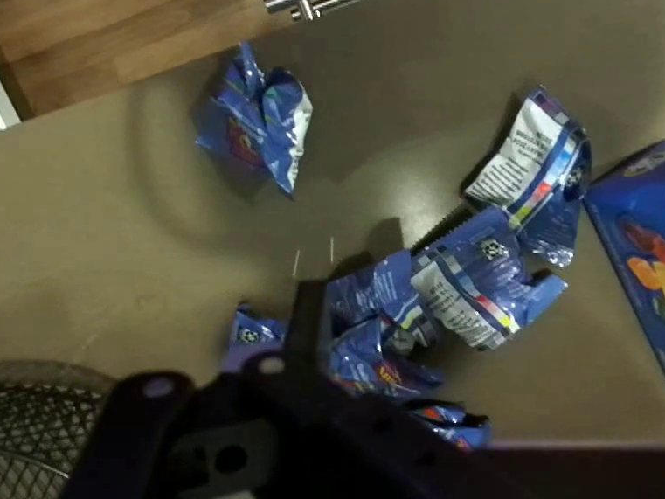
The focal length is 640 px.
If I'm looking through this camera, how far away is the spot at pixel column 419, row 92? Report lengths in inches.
around 12.9 inches
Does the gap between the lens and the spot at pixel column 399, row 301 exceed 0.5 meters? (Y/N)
N
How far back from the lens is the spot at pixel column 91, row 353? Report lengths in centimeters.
around 37.8 centimeters
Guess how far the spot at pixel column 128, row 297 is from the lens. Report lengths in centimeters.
around 36.6 centimeters
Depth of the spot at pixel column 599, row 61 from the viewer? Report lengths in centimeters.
around 32.2 centimeters
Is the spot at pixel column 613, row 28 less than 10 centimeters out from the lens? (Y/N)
N
